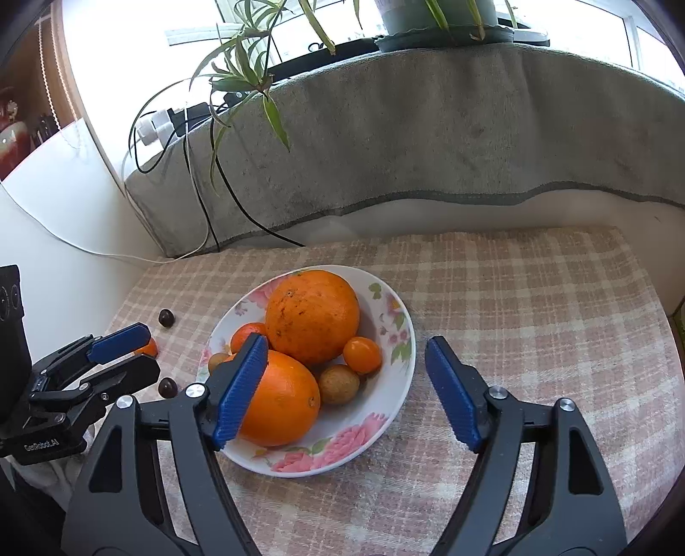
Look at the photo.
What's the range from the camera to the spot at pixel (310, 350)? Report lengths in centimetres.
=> 16.5 cm.
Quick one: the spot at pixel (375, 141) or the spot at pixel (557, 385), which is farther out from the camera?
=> The spot at pixel (375, 141).
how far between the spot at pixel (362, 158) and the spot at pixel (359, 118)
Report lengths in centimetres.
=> 4.4 cm.
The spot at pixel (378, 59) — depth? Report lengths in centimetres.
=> 17.8 cm.
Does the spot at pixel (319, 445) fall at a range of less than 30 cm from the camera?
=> Yes.
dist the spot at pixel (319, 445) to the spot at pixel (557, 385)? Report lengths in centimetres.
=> 16.6 cm.
